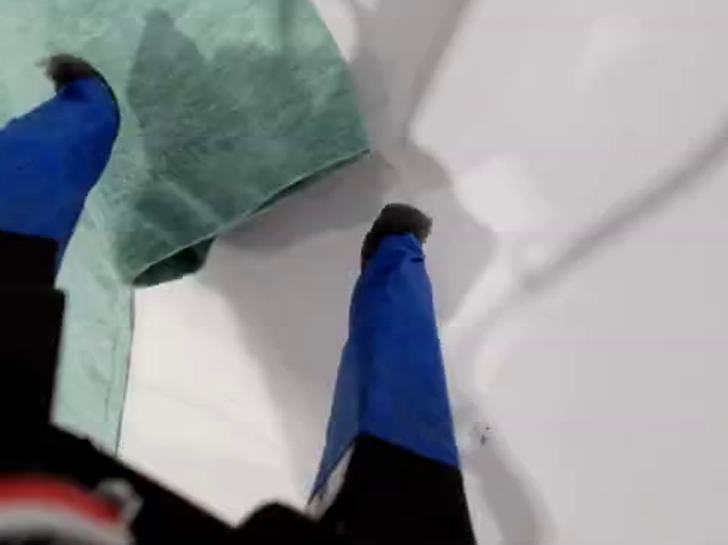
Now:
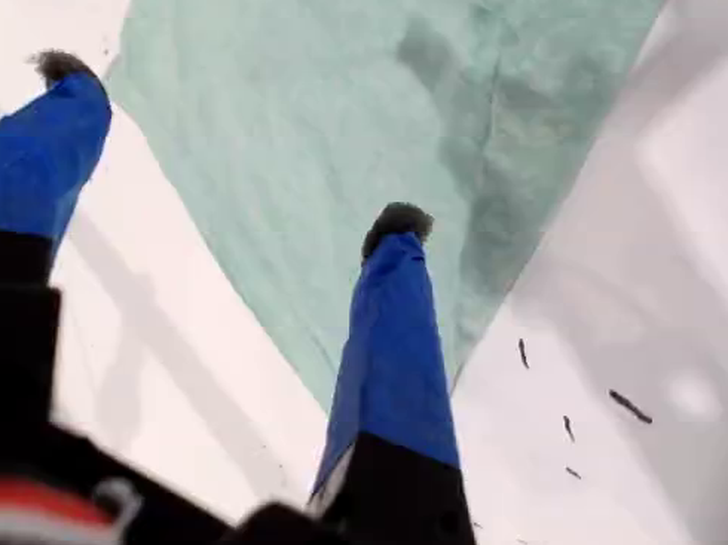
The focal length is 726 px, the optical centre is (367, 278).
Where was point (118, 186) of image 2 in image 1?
out of view
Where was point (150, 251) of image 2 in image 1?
out of view
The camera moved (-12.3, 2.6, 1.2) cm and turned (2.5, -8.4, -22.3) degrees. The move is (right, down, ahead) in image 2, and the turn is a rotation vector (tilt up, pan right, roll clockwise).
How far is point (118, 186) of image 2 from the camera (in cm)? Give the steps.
Same point in image 1: out of view, so can't triangulate
Depth ~ 44.1 cm
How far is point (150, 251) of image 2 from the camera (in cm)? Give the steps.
Same point in image 1: out of view, so can't triangulate
Depth ~ 42.9 cm
